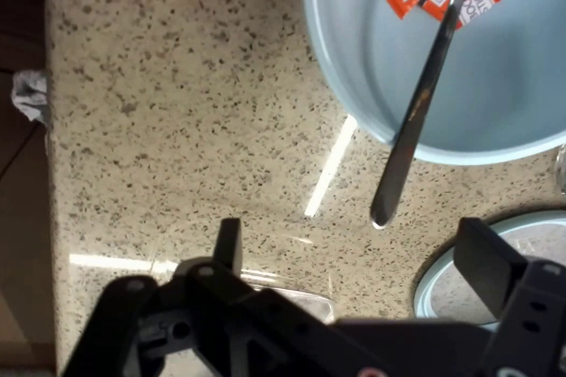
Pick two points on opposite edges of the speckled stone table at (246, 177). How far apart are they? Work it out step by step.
Actual size ≈ 36.4 cm
Opposite edges: (53, 183), (545, 168)
Size in the image = √((545 - 53)² + (183 - 168)²) = 492 px
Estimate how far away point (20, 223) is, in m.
0.602
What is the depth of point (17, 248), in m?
0.566
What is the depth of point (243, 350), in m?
0.096
